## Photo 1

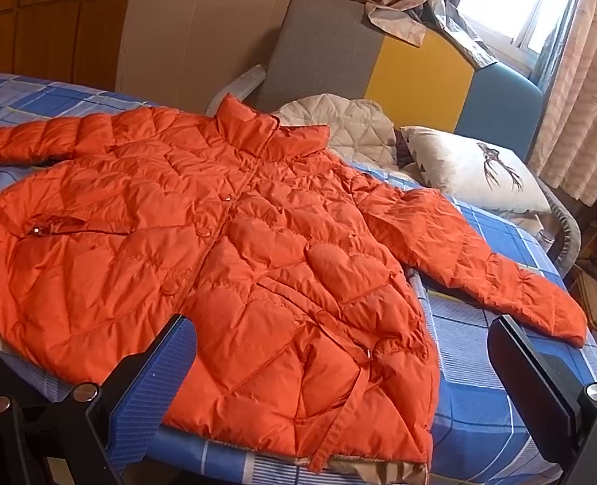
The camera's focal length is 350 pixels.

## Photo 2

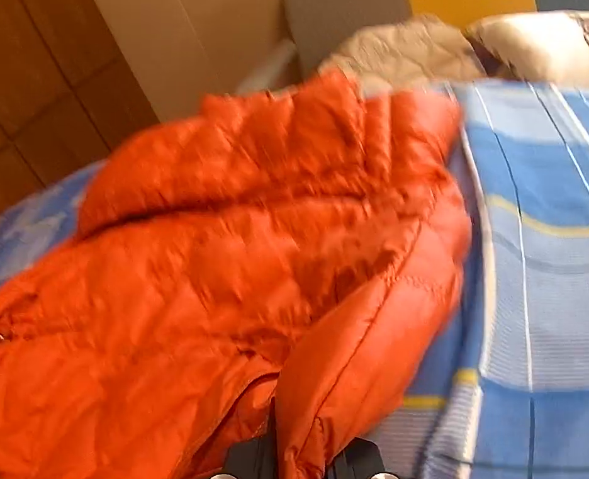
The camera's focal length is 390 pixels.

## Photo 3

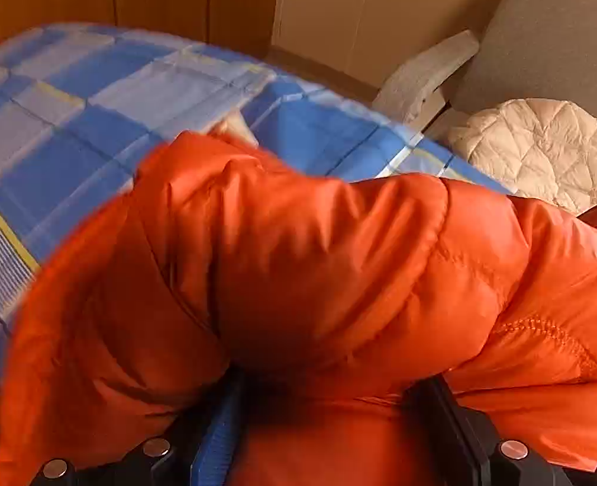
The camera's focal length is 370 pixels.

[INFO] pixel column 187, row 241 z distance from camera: 91 millimetres
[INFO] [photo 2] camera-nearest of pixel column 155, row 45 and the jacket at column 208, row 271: the jacket at column 208, row 271
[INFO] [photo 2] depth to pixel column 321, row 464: 81 millimetres
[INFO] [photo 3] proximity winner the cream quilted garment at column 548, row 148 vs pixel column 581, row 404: pixel column 581, row 404
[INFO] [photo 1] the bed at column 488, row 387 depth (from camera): 351 millimetres
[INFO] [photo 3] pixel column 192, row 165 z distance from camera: 102 millimetres
